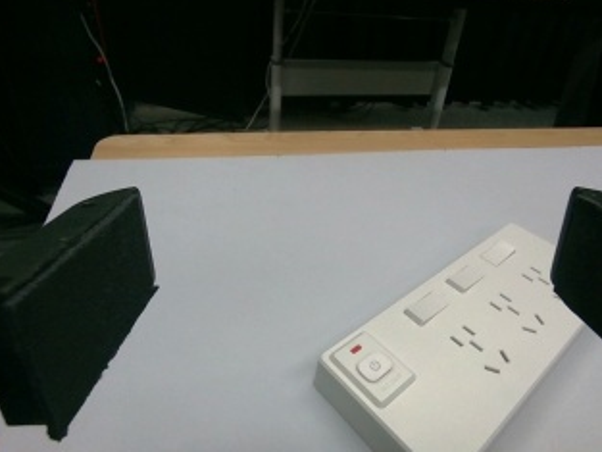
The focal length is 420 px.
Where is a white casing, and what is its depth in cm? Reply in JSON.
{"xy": [454, 352], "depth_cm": 23.6}
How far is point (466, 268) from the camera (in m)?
0.295
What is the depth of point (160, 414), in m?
0.215
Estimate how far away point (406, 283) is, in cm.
31.3
